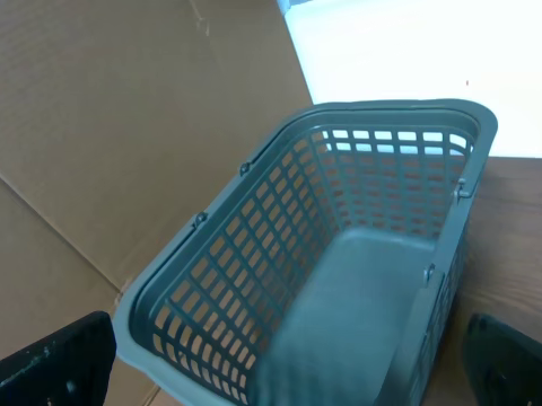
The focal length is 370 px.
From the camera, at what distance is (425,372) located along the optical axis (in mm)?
399

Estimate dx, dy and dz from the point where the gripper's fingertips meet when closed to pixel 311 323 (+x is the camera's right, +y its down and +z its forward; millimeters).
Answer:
(63, 161, 497)

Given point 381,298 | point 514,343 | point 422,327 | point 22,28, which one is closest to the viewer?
point 514,343

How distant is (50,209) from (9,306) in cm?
12.1

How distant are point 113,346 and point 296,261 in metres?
0.524

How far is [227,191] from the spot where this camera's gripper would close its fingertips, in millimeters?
393

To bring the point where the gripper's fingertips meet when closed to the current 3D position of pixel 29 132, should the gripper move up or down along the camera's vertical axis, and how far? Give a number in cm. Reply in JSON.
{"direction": "up", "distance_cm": 11.6}

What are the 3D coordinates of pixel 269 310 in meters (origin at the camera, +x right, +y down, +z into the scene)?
(-0.002, 0.168, 0.573)

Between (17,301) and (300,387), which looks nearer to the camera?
(17,301)

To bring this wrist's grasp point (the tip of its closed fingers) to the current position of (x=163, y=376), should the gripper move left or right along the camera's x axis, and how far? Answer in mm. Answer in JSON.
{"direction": "left", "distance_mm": 95}

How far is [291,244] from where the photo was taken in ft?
1.977

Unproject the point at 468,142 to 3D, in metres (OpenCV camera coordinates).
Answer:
(0.235, -0.072, 0.426)

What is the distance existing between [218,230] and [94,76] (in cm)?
25.8

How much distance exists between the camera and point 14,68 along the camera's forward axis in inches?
16.27

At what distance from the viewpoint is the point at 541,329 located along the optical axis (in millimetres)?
471

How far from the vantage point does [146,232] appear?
566 mm

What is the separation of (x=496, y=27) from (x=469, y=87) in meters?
0.112

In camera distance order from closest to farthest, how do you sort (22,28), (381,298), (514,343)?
1. (514,343)
2. (22,28)
3. (381,298)

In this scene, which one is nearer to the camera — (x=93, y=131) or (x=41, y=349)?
(x=41, y=349)

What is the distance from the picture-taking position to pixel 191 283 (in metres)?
0.442

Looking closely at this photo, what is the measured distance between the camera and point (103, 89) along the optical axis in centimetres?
49.0

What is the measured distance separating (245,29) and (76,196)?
422mm

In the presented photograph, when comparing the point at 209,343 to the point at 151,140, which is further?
the point at 151,140

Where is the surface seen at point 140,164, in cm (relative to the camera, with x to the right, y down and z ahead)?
(-19.0, -5.7, 54.4)

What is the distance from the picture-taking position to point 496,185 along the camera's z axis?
0.678 meters

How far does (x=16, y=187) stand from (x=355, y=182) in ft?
1.561

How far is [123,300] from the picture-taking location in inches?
15.23
